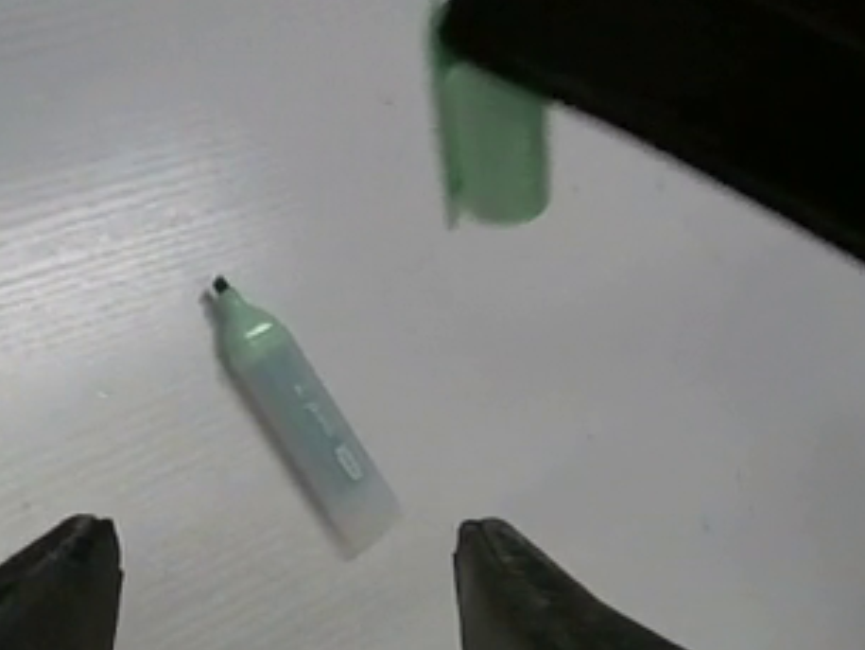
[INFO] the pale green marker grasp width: 2.6cm
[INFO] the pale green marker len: 10.5cm
